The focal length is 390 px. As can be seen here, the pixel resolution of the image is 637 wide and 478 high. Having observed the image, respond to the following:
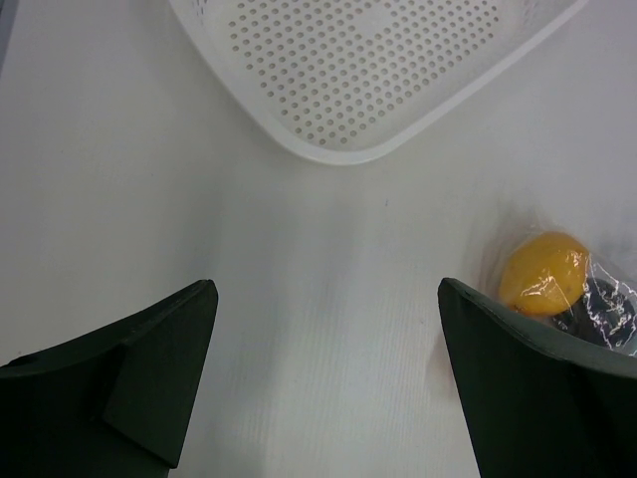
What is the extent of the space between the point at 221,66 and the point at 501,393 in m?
0.261

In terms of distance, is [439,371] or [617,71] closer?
[439,371]

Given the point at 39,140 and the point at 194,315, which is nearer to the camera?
the point at 194,315

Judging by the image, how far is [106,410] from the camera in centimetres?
7.7

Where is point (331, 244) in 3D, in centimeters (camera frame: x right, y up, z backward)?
(0.8, -0.4, -35.8)

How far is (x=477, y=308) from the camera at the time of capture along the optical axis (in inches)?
4.39

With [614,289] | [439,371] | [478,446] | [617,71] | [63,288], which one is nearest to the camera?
[478,446]

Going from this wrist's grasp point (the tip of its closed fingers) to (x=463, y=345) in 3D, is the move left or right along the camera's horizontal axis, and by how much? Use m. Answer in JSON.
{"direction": "right", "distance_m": 0.043}

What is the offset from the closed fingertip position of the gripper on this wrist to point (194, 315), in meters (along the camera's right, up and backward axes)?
(-0.043, -0.006, 0.022)

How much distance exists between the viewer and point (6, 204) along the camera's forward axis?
316mm

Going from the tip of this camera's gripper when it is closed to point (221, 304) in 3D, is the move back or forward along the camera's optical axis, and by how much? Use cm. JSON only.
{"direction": "forward", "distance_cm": 18.7}

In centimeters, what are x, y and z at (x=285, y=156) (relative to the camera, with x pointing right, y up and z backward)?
(-3.5, 7.6, -35.8)

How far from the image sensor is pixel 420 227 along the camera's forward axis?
374 mm

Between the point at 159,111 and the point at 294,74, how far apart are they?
0.416 feet

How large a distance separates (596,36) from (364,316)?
0.410 m

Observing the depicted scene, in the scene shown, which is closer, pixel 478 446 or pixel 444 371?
pixel 478 446

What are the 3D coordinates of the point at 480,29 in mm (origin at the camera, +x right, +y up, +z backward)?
(165, 221, -405)

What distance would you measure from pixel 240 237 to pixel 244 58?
6.54 inches

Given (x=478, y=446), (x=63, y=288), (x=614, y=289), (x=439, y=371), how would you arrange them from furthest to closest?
(x=614, y=289)
(x=439, y=371)
(x=63, y=288)
(x=478, y=446)

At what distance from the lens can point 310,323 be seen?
1.139ft

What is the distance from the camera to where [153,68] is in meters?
0.347

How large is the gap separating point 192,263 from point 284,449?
0.179 metres

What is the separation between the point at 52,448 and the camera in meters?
0.066

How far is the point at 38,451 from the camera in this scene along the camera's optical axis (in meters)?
0.063

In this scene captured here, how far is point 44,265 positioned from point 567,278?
443 mm

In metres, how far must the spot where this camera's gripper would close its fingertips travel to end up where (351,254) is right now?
0.213

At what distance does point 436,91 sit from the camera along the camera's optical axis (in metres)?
0.387
